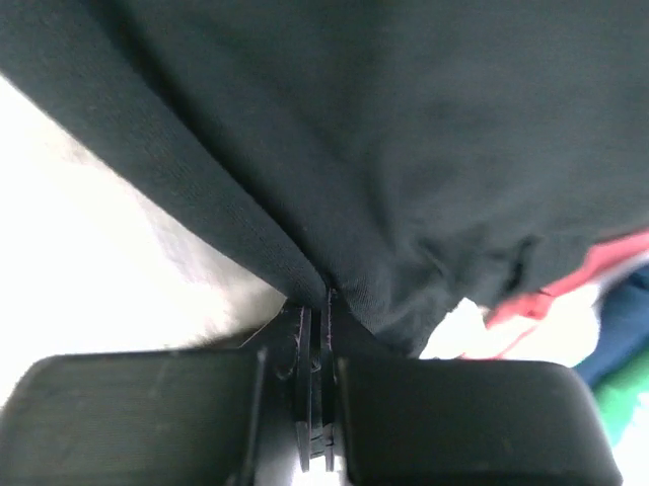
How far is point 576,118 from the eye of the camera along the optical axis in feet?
0.42

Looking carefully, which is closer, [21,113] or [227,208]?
[21,113]

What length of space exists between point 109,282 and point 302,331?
64 millimetres

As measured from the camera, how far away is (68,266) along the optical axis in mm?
108

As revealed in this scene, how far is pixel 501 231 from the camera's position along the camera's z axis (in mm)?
170

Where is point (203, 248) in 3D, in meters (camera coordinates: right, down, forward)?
(-0.039, 0.002, 0.126)

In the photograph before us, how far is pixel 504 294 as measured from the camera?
0.734 feet

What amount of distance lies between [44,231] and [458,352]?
237 millimetres

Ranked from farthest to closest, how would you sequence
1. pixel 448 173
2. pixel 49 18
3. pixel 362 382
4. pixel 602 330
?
pixel 602 330 → pixel 448 173 → pixel 49 18 → pixel 362 382

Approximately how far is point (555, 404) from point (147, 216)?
0.10 m

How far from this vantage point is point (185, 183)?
102mm

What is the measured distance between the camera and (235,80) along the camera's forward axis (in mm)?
96

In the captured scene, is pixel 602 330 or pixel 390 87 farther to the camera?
pixel 602 330

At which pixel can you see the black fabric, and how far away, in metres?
[407, 132], 0.120 metres

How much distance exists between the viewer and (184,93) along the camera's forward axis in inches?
3.66

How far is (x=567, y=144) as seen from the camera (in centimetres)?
13.5

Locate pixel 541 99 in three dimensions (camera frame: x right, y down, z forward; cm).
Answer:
(6.6, -4.4, 12.0)
